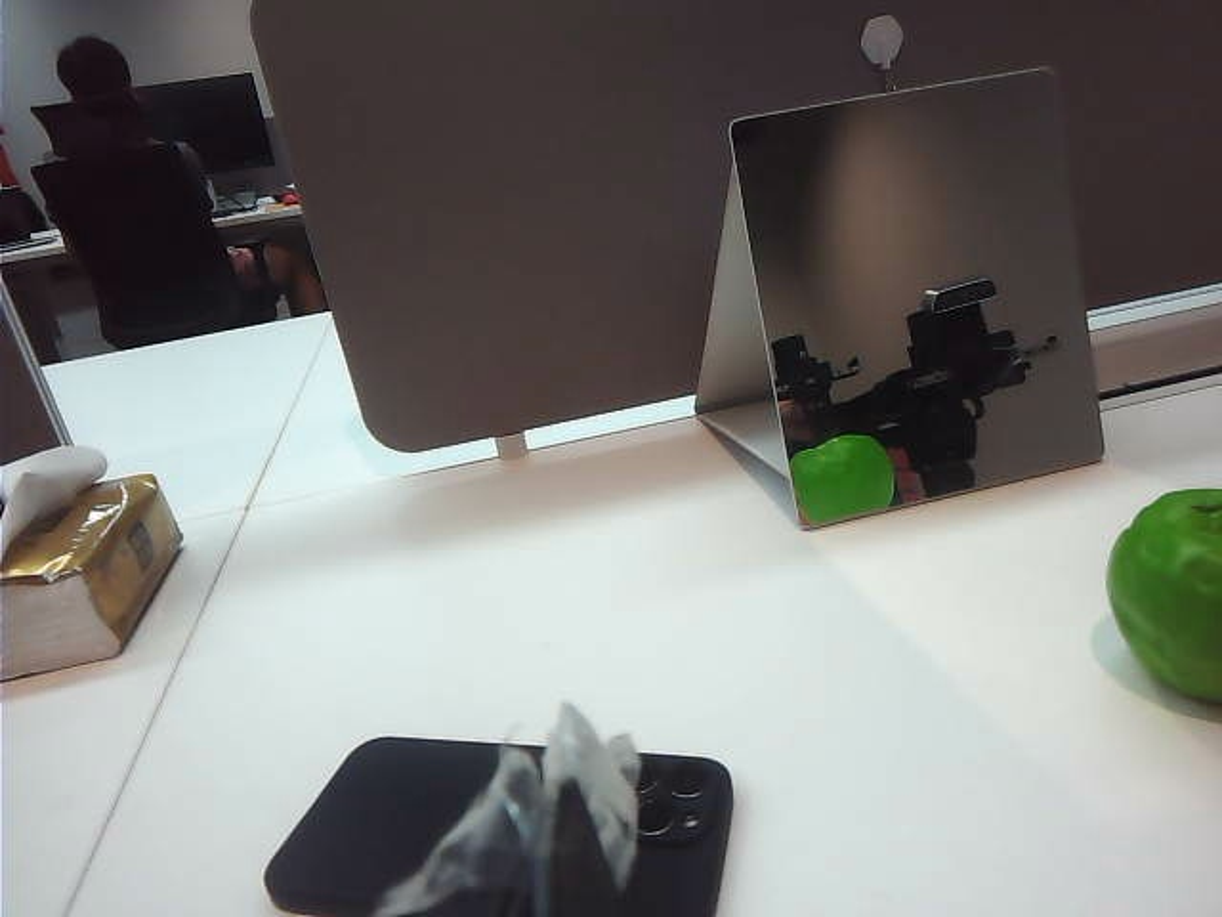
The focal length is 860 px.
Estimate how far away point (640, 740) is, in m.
0.361
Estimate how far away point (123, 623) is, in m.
0.496
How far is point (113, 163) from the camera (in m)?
2.530
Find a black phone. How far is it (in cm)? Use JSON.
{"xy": [390, 812], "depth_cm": 33.1}
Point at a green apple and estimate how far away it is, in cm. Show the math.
Location: (1169, 591)
Edges: (1163, 495), (1163, 684)
Size in the image = 684 - 495 = 189 px
Physical size ≈ 7.3 cm
Distance = focal length * physical size / size in the image = 860 * 7.3 / 189 = 33.2 cm
